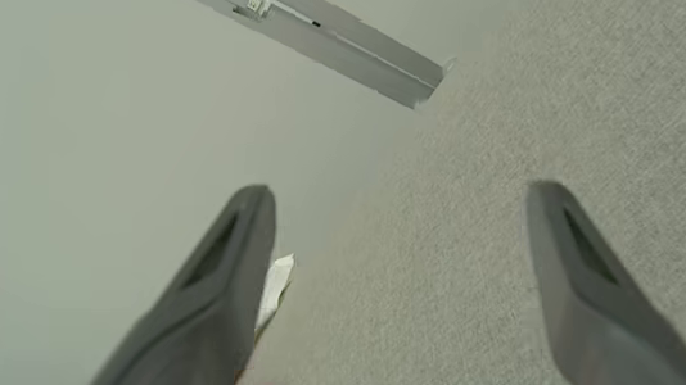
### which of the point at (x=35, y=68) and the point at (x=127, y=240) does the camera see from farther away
The point at (x=127, y=240) sits farther back.

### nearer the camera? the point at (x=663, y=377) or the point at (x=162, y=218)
Looks like the point at (x=663, y=377).

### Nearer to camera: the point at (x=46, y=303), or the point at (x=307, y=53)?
The point at (x=307, y=53) is nearer.

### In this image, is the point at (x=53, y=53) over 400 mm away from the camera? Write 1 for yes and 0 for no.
1

